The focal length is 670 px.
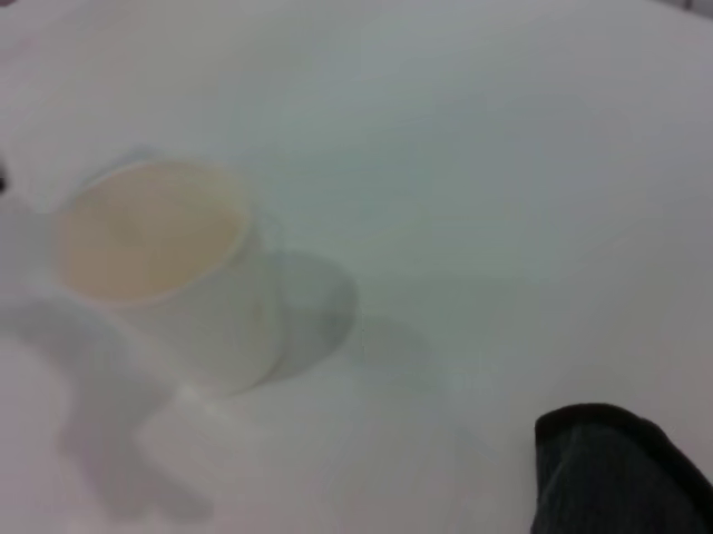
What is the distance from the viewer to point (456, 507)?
25.1 centimetres

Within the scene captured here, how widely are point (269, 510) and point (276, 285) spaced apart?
0.361ft

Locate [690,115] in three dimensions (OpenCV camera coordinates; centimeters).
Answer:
(16.8, -7.9, 35.0)

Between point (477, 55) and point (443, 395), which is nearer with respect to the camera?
point (443, 395)

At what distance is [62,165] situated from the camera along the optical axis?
0.426 m

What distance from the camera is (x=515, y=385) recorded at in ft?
0.907

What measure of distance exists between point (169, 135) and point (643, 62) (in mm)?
283

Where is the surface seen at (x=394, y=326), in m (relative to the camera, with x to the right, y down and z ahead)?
(0.014, 0.026, 0.305)

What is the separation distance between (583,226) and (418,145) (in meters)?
0.105

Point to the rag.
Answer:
[614, 468]

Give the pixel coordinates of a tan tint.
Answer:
[156, 268]

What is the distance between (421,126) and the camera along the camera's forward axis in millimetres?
386

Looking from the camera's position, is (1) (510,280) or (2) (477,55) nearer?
(1) (510,280)

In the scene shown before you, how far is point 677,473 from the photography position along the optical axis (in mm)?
234

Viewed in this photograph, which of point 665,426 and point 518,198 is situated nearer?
point 665,426

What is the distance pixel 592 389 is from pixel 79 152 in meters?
0.337

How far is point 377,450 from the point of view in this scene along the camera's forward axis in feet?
0.888

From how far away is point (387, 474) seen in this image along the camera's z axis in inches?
10.39

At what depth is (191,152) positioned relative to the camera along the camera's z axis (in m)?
0.410
